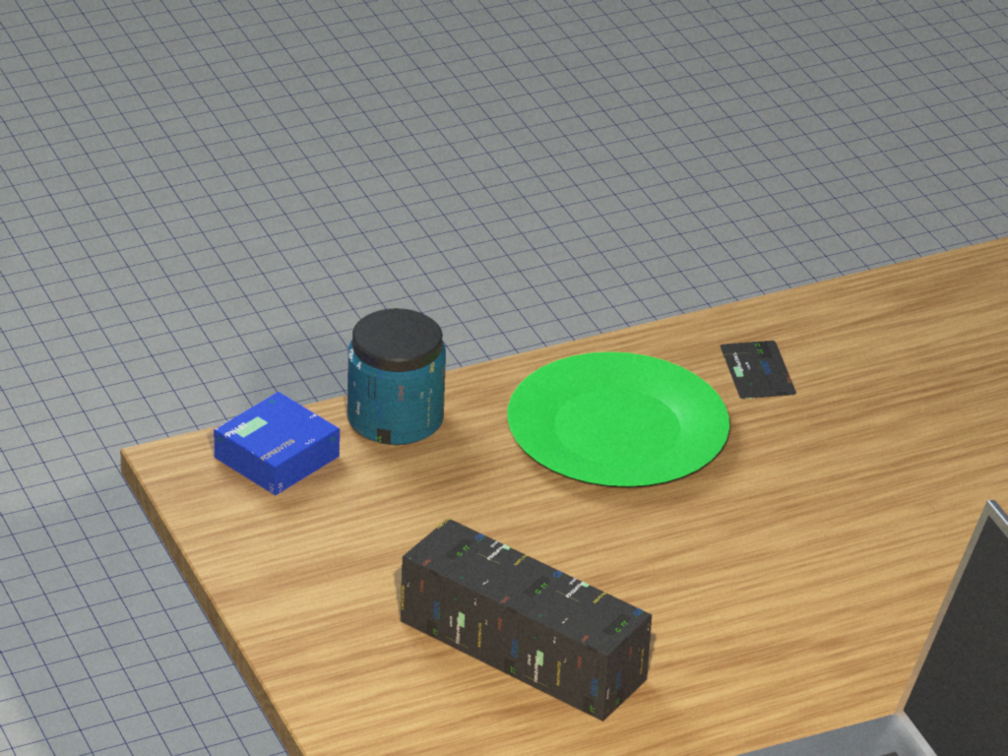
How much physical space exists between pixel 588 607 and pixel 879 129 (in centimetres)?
253.8

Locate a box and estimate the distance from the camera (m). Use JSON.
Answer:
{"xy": [277, 443], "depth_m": 3.195}

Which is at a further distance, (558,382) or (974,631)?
(558,382)

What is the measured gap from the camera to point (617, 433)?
3273 mm

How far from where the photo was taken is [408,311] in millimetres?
3253

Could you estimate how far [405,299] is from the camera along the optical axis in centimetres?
499.2

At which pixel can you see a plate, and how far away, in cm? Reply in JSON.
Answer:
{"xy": [618, 418], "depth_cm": 329.1}

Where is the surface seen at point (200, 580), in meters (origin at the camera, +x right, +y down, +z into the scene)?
(-0.260, 0.173, 3.092)

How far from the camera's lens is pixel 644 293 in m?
5.025

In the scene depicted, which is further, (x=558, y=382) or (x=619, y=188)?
(x=619, y=188)

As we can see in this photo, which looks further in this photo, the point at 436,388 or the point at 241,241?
the point at 241,241

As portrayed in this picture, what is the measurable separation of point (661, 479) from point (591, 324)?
1766mm

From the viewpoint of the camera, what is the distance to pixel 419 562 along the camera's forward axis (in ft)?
9.862

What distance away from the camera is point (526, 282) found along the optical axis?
16.526ft

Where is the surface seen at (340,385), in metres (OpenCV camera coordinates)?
(-0.219, 0.010, 4.826)

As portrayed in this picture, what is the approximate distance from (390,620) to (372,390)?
25.2 centimetres

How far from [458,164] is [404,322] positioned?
204.9cm

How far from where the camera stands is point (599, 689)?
9.665 ft

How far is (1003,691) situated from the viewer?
284.0cm
